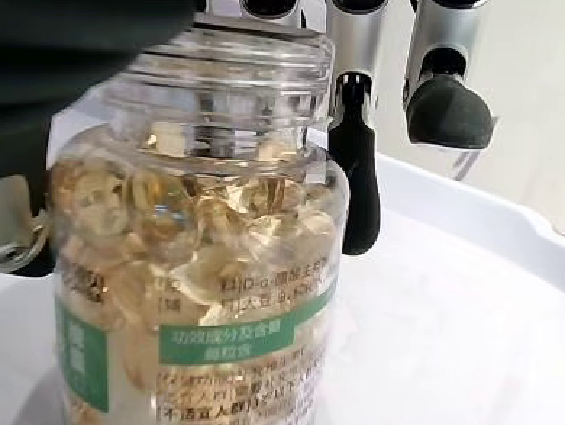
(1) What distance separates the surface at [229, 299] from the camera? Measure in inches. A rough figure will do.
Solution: Estimated at 3 in.
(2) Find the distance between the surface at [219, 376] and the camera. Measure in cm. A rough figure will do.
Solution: About 8 cm.
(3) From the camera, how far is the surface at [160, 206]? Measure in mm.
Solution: Maybe 72 mm.
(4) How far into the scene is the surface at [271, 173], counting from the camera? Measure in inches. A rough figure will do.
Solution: About 3 in.
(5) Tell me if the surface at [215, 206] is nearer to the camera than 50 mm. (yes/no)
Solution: No.
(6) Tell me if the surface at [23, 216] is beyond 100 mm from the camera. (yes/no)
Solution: No.
